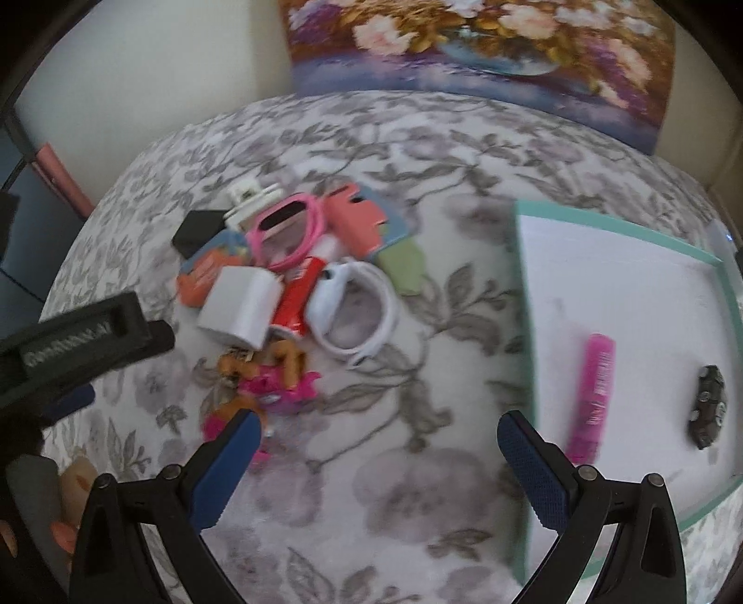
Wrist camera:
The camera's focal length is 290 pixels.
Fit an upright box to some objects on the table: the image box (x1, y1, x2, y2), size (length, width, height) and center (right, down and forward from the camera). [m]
- pink toy figure: [238, 365, 321, 415], [0.043, 0.025, 0.026], [-0.051, 0.049, 0.148] m
- white power adapter: [198, 266, 283, 350], [0.044, 0.040, 0.041], [-0.075, 0.008, 0.165] m

